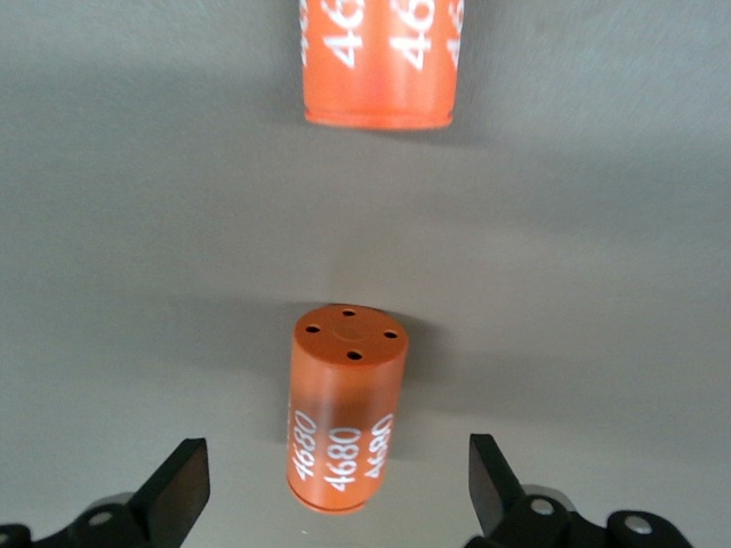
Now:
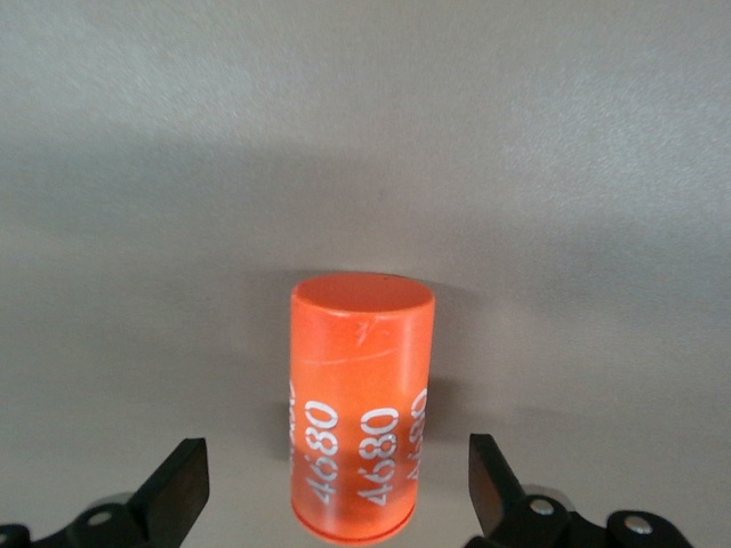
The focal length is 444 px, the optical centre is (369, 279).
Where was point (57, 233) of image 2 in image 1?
out of view
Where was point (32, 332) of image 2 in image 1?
out of view
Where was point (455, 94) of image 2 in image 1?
out of view
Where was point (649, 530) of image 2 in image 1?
on the gripper
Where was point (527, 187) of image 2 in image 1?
out of view
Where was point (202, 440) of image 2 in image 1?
on the gripper
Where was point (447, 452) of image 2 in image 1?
[486, 92]
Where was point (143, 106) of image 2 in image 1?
out of view
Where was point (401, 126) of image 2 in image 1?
out of view
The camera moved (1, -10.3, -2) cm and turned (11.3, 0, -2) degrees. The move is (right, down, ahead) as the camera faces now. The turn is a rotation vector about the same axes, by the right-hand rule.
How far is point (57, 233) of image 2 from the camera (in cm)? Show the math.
Match in image 1: out of view, so can't triangulate
Depth by eye ≈ 16.7 cm
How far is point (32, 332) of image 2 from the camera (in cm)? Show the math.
Match in image 1: out of view, so can't triangulate
Depth by eye ≈ 17.8 cm
